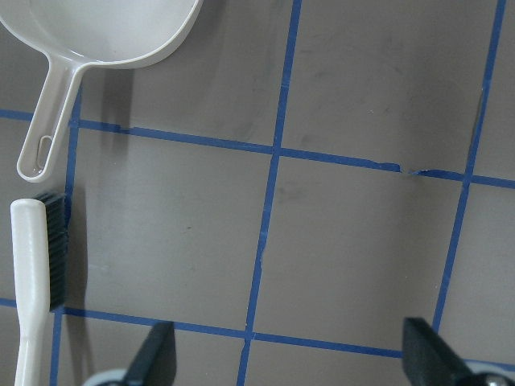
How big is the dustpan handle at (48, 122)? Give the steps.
Actual span ≈ 13.9 cm
Edge pixels: (31, 181), (68, 60)
Apparent span = √((68 - 31)² + (181 - 60)²) = 127 px
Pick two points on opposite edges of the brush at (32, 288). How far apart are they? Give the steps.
Actual span ≈ 5.7 cm
Edge pixels: (15, 289), (64, 288)
Apparent span = √((64 - 15)² + (289 - 288)²) = 49 px
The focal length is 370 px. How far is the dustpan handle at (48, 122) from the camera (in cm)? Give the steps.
Depth = focal length × actual span / apparent span = 370 × 13.9 / 127 = 40.5 cm
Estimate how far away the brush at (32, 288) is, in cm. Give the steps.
Depth = focal length × actual span / apparent span = 370 × 5.7 / 49 = 43.0 cm
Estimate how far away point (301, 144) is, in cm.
44.8
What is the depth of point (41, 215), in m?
0.407
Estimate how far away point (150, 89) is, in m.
0.440
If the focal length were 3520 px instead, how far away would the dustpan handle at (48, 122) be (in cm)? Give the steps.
Depth = focal length × actual span / apparent span = 3520 × 13.9 / 127 = 385.3 cm
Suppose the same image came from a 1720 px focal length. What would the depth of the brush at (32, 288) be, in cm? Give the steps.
Depth = focal length × actual span / apparent span = 1720 × 5.7 / 49 = 200.1 cm
